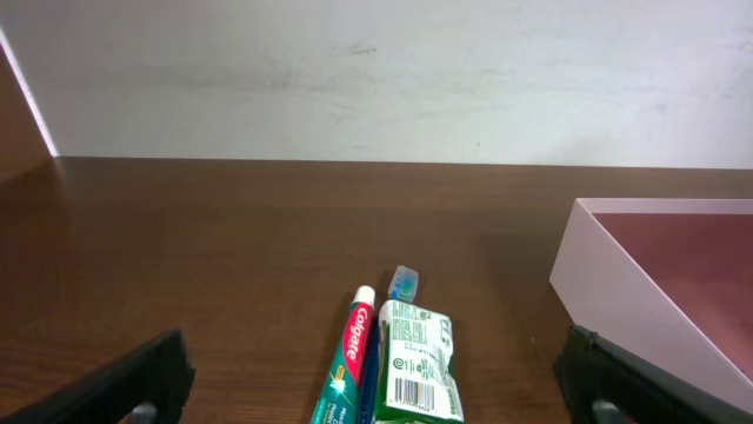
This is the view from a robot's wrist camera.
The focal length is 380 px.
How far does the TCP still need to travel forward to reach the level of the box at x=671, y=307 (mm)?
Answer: 105 mm.
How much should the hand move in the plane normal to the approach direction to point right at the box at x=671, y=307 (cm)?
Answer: 17.3 cm right, then 7.6 cm down.
